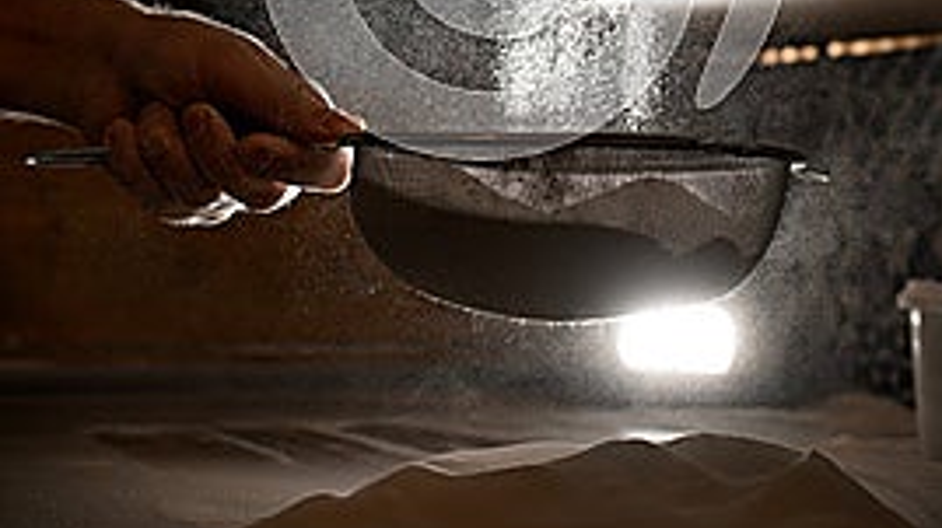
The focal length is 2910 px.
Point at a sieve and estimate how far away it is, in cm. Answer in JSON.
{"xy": [558, 215], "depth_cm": 132.0}
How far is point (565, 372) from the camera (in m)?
1.837
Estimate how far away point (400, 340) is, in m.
1.797
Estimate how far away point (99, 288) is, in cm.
182.3
